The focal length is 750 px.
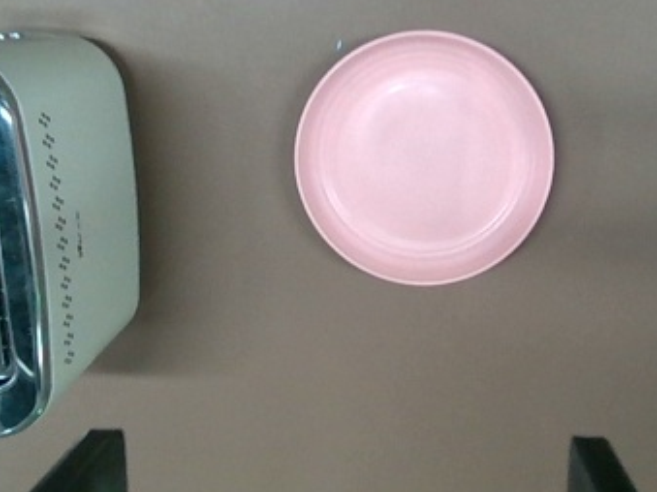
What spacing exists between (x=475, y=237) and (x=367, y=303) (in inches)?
4.22

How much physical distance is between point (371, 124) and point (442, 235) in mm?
106

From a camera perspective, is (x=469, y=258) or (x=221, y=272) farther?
(x=221, y=272)

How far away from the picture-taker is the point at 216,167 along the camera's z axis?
614 mm

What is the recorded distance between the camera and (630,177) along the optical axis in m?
0.572

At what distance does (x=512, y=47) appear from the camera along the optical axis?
55.5 cm

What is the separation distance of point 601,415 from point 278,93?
1.257 ft

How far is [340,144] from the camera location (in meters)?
0.592

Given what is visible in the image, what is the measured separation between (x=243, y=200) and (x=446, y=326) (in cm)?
19.8

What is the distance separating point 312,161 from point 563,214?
204 millimetres

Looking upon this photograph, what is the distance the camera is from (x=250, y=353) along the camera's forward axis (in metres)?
0.659

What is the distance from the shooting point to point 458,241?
1.973ft

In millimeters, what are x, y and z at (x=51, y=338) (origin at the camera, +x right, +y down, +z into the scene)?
(-174, 57, 496)

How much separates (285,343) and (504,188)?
0.227m

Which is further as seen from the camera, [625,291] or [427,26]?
[625,291]

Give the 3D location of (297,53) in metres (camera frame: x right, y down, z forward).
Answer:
(-0.024, -0.150, 0.578)

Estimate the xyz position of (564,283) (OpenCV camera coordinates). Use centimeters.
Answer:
(19.4, 3.1, 60.5)

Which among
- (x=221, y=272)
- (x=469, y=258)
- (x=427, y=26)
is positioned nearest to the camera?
(x=427, y=26)

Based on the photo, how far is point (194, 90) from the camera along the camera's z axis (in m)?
0.597

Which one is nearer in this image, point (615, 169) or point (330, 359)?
point (615, 169)

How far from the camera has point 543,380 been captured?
632 mm

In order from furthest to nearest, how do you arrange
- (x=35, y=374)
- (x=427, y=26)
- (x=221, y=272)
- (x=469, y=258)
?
(x=221, y=272) → (x=469, y=258) → (x=427, y=26) → (x=35, y=374)

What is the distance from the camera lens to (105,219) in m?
0.556
